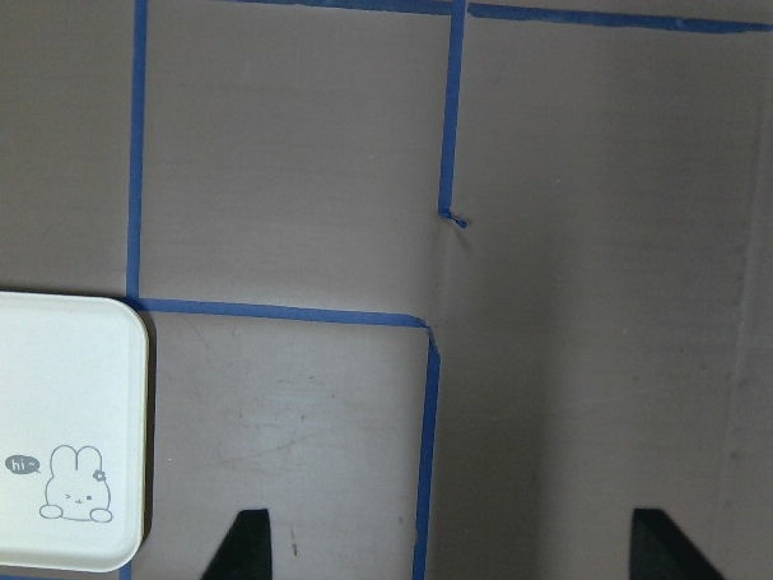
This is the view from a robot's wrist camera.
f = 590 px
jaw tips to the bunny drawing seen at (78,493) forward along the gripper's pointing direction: 30.6 cm
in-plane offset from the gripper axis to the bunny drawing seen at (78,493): 28.6 cm left, 12.9 cm down
